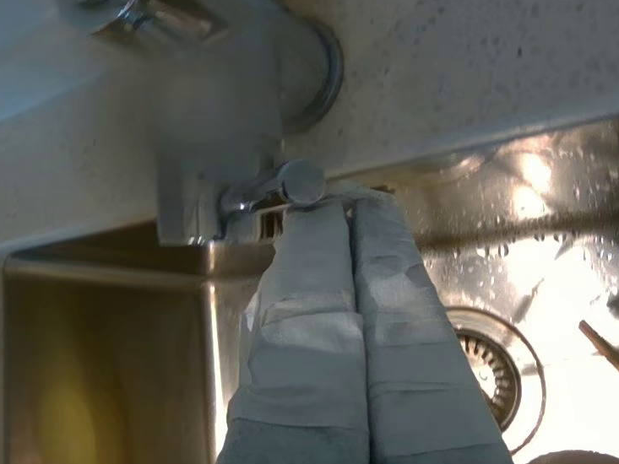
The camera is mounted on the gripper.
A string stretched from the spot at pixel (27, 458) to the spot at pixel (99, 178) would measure 208 millimeters.
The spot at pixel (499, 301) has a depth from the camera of 398 millimeters.
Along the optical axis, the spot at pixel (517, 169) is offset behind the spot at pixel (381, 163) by 163 millimeters.
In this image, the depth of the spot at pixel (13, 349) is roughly 368 millimeters.
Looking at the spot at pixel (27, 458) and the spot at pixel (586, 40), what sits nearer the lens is the spot at pixel (586, 40).
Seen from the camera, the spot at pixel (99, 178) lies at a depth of 314 millimeters.
